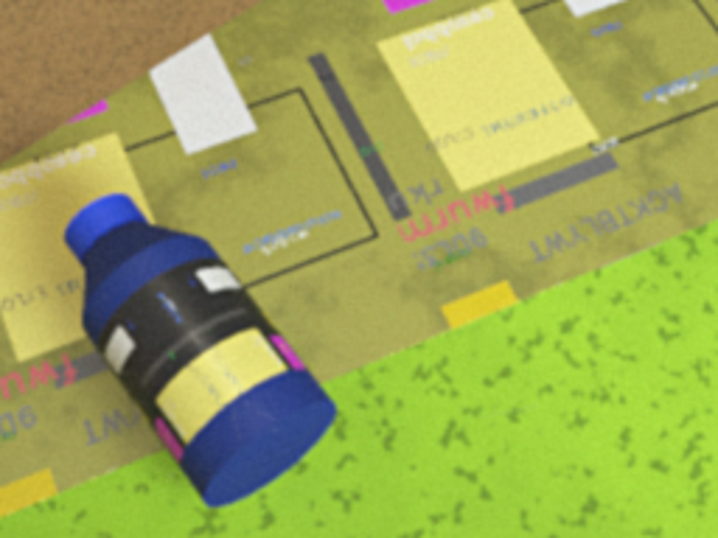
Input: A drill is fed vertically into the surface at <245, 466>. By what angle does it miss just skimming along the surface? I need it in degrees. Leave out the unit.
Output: 0
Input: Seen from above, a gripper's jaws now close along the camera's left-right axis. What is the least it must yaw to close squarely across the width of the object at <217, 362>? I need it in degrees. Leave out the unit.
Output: 39
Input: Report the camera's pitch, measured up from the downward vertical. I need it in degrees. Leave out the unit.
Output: 28
